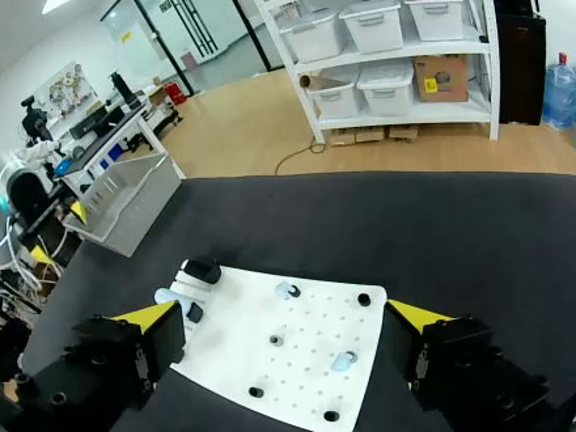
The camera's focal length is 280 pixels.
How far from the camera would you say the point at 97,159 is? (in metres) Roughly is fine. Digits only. 1.5
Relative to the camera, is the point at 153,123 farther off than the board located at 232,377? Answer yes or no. yes
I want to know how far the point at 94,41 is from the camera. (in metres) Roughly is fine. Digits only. 3.4
